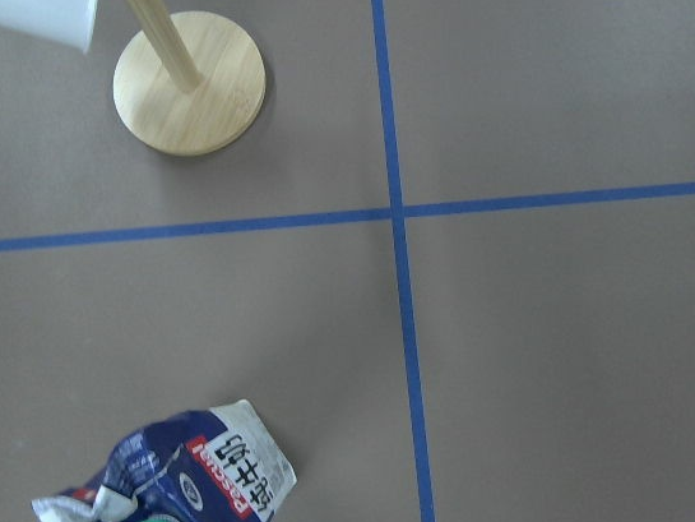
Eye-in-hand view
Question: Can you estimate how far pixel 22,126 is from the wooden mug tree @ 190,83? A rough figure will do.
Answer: 6 inches

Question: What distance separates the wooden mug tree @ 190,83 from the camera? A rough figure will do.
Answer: 19 inches

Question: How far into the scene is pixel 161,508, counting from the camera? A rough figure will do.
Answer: 11 inches

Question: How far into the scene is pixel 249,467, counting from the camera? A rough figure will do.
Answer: 14 inches

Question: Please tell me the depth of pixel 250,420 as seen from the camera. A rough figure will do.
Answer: 17 inches

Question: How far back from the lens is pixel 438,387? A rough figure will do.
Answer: 18 inches

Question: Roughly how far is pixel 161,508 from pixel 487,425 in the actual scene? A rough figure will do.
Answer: 10 inches

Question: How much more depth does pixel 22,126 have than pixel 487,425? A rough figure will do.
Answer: 3 inches

